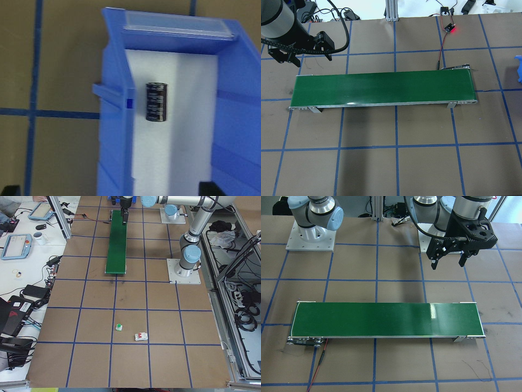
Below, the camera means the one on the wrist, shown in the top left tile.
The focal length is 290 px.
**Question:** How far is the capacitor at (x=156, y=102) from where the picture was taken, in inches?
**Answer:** Roughly 16.7 inches

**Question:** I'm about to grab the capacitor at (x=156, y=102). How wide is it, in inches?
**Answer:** Roughly 1.2 inches

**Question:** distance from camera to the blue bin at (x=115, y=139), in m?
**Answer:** Roughly 0.349 metres

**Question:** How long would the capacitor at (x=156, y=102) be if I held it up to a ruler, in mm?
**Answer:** Roughly 58 millimetres

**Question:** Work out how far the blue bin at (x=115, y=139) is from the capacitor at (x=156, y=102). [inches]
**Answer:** Roughly 4.2 inches

